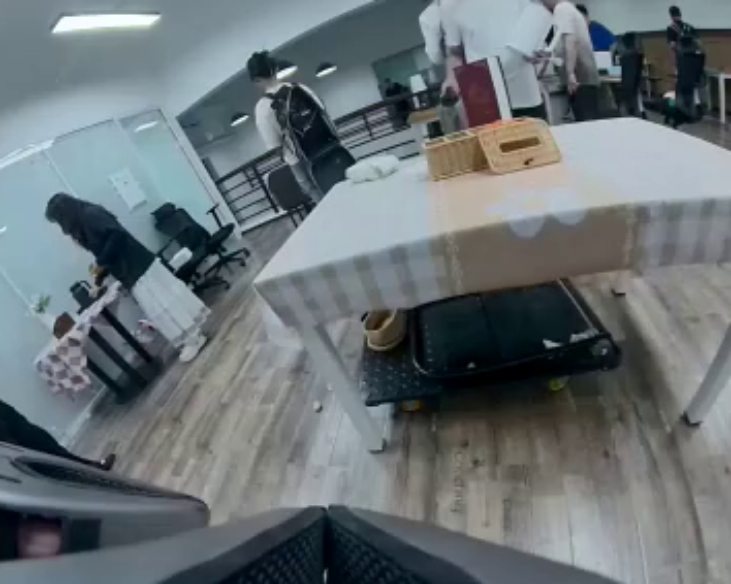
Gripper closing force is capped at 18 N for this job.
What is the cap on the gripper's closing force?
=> 18 N
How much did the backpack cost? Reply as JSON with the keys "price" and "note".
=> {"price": null, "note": "The photo doesn't show what the backpack cost."}
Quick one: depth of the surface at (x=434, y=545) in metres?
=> 0.065
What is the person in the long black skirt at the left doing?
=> The skirt is white; they're leaning over a small table.
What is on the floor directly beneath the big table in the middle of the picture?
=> A black platform cart
